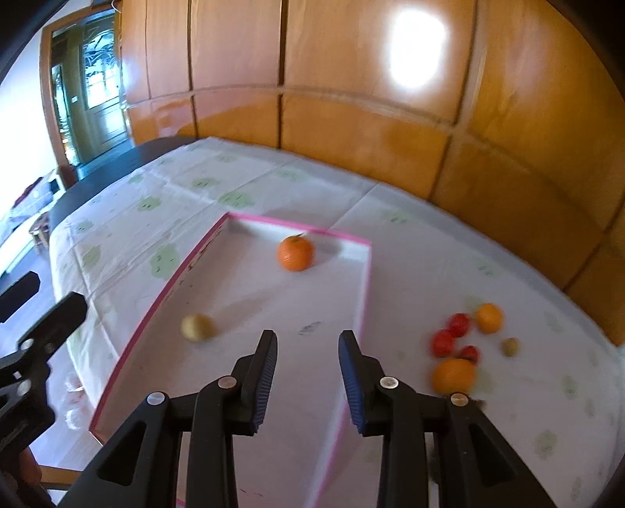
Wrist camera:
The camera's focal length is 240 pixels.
Could you work out how the orange near (296,253) must move to reach the blurred yellow fruit near (197,327), in terms of the camera's left/right, up/down and forward/back? (Unit: cm) Answer: left: 8.8, down: 6.9, back: 4.7
At a 5.4 centimeters opening, is the orange near (296,253) narrow enough for the gripper fingers? Answer yes or no. Answer: Yes.
